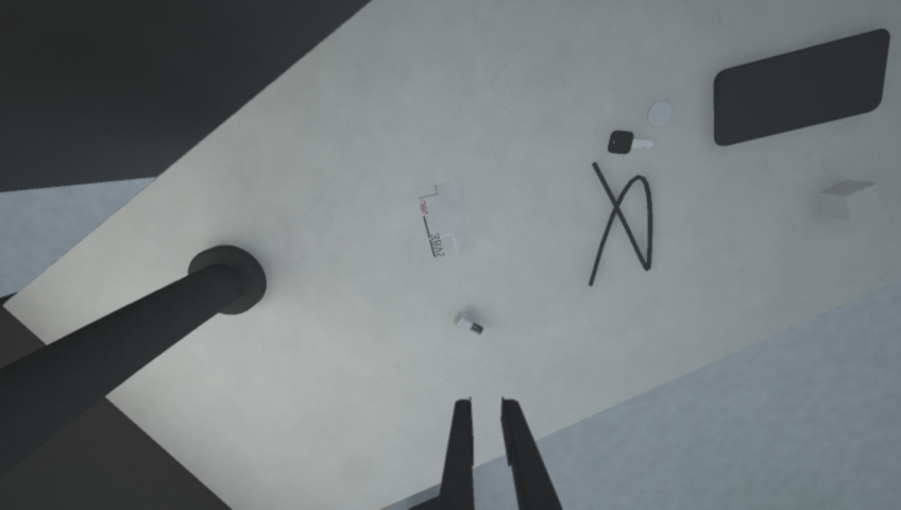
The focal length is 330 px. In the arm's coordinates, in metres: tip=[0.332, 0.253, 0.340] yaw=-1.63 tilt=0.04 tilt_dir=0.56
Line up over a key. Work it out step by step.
Key: pixel (626, 142)
Spot straight below the gripper: (469, 224)
Error right in the image ≈ 0.170 m
Error up in the image ≈ 0.090 m
Image right, in the arm's axes = (cos(yaw), sin(yaw)) = (cos(-1.63), sin(-1.63)) = (-0.059, -0.998)
Image up, in the arm's axes = (-sin(yaw), cos(yaw)) = (0.998, -0.059)
Move = error right × image right + error up × image up = 0.170 × (-0.059, -0.998) + 0.090 × (0.998, -0.059) = (0.080, -0.175) m
Goal = tip + move = (0.332, 0.253) + (0.080, -0.175) = (0.412, 0.078) m
Length of the move = √(0.080² + (-0.175)²) = 0.192 m
Lined up to begin with (within 0.02 m)? 0.192 ≥ 0.02, so no
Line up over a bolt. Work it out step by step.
Bolt: pixel (468, 323)
Spot straight below the gripper: (469, 224)
Error right in the image ≈ -0.002 m
Error up in the image ≈ -0.124 m
Image right, in the arm's axes = (cos(yaw), sin(yaw)) = (cos(-1.63), sin(-1.63)) = (-0.059, -0.998)
Image up, in the arm's axes = (-sin(yaw), cos(yaw)) = (0.998, -0.059)
Move = error right × image right + error up × image up = -0.002 × (-0.059, -0.998) + (-0.124) × (0.998, -0.059) = (-0.124, 0.009) m
Goal = tip + move = (0.332, 0.253) + (-0.124, 0.009) = (0.208, 0.262) m
Length of the move = √((-0.124)² + 0.009²) = 0.124 m
Lined up to begin with (within 0.02 m)? 0.124 ≥ 0.02, so no
